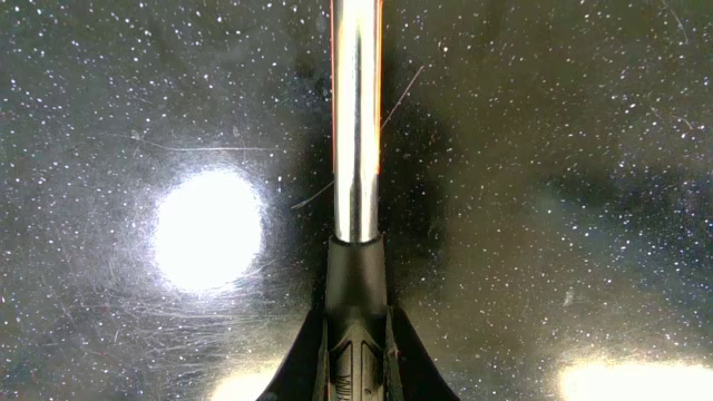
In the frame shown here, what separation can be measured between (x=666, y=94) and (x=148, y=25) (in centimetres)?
11.9

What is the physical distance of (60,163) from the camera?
86 mm

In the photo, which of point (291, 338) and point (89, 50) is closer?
point (89, 50)

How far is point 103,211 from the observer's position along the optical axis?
0.09m

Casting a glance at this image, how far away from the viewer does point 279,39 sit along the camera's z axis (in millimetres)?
80

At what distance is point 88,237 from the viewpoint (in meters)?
0.09

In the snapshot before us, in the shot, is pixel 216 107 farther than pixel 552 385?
No

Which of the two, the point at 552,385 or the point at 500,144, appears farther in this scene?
the point at 552,385

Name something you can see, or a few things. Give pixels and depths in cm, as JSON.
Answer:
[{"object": "hammer", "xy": [357, 124], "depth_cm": 7.5}]

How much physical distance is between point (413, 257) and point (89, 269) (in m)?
0.08

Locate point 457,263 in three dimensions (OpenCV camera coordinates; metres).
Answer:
(0.027, 0.015, 0.095)

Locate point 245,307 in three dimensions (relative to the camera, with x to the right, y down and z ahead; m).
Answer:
(-0.029, 0.028, 0.098)

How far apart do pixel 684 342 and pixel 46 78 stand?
0.18 metres

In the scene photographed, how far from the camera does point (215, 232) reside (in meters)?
0.09

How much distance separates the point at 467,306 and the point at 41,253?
112 mm

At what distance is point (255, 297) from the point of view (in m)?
0.10

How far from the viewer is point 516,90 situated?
0.08 meters

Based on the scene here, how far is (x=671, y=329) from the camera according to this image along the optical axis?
104 millimetres
